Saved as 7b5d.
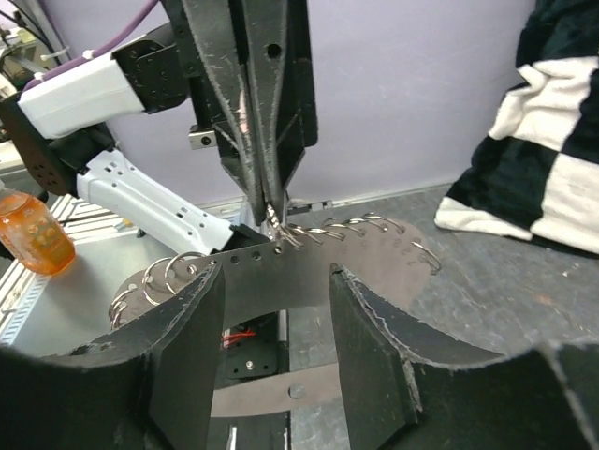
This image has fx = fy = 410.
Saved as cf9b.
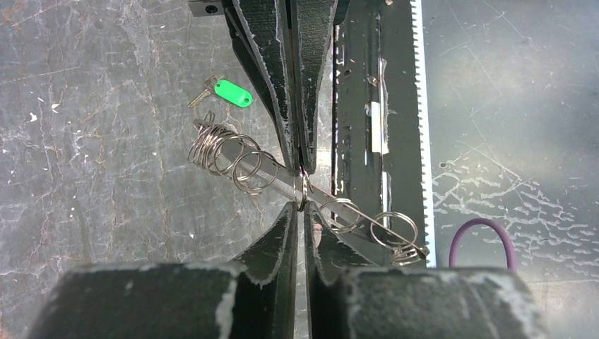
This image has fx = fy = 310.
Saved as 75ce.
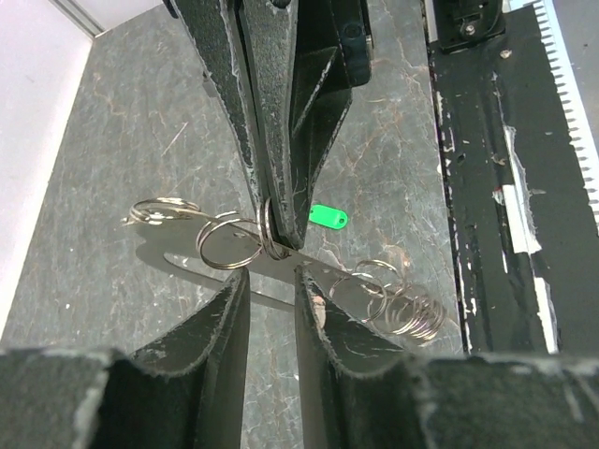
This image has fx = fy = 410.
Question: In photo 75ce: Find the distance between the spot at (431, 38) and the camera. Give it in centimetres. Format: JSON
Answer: {"result_cm": 50.8}

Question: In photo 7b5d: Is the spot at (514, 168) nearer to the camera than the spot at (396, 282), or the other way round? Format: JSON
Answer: {"result": "spot at (396, 282)"}

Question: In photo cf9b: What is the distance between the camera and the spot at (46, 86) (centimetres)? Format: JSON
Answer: {"result_cm": 35.5}

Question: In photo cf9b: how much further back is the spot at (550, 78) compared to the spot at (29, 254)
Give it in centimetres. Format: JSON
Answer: {"result_cm": 13.1}

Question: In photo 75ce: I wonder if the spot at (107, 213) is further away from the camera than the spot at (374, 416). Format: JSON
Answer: {"result": true}

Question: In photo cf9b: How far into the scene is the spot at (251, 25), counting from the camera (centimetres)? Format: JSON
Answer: {"result_cm": 10.5}

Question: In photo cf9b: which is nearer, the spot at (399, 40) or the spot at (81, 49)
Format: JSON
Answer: {"result": "spot at (81, 49)"}

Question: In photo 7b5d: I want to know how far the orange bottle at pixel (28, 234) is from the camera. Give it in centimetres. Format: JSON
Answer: {"result_cm": 68.6}

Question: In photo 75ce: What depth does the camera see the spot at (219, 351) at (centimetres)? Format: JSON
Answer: {"result_cm": 7.9}

